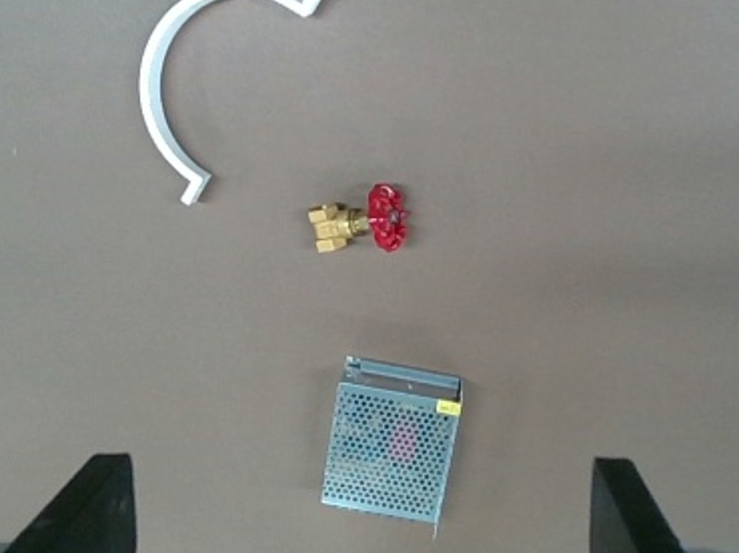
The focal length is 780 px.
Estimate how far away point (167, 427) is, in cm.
67.2
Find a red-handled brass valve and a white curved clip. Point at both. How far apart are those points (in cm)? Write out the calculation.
Red-handled brass valve: at (335, 223), depth ≈ 60.3 cm
White curved clip: at (197, 177), depth ≈ 60.3 cm
Difference in the image plane ≈ 11.3 cm
Depth difference = 60.3 − 60.3 = 0.0 cm
Total distance = √(difference in the image plane² + depth difference²) = √(11.3² + 0.0²) = 11.3 cm
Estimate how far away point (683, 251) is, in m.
0.61
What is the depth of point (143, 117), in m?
0.62
